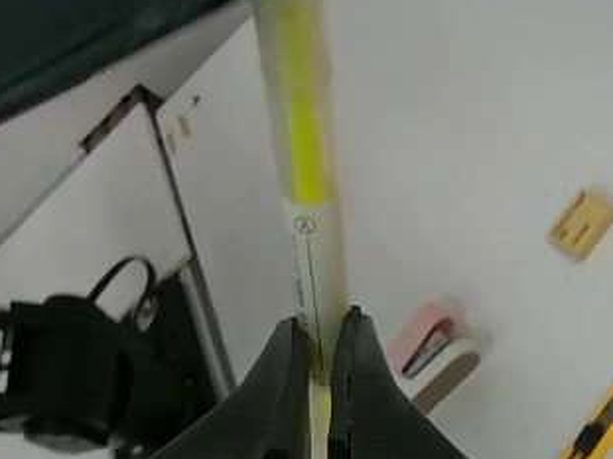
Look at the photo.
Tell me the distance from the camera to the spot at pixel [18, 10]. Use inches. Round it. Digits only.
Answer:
4
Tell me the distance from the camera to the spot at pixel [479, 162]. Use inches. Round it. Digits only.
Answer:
18
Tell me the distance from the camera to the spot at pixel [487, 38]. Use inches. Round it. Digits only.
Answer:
19
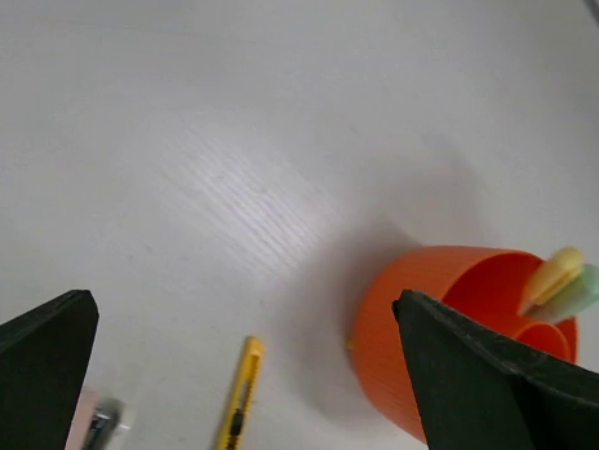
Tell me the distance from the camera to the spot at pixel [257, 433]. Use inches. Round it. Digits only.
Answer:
14
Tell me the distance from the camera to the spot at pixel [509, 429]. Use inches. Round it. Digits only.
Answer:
3
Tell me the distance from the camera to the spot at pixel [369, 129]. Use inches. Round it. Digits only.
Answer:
16
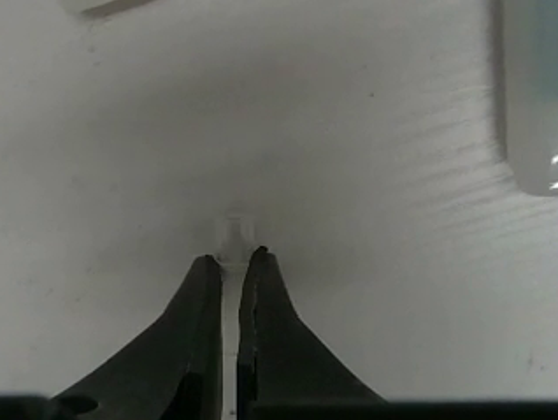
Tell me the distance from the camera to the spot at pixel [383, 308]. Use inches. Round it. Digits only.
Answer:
6
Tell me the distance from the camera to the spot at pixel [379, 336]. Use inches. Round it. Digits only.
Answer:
7
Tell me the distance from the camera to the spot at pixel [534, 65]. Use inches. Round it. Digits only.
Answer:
5
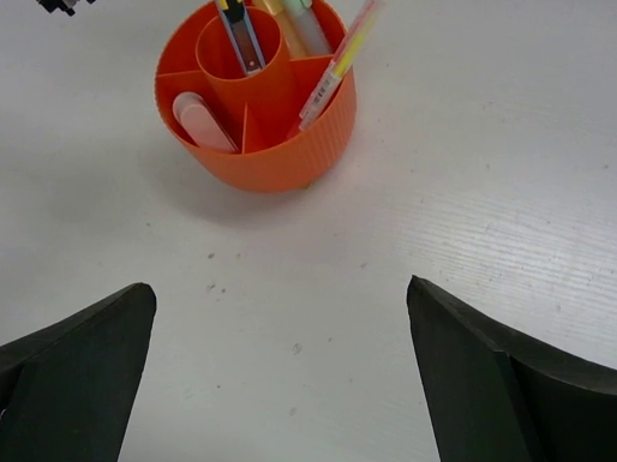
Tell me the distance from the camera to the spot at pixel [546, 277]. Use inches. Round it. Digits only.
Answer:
14
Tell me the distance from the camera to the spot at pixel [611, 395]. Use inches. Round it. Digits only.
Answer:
2
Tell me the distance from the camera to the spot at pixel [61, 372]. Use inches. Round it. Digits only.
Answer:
4
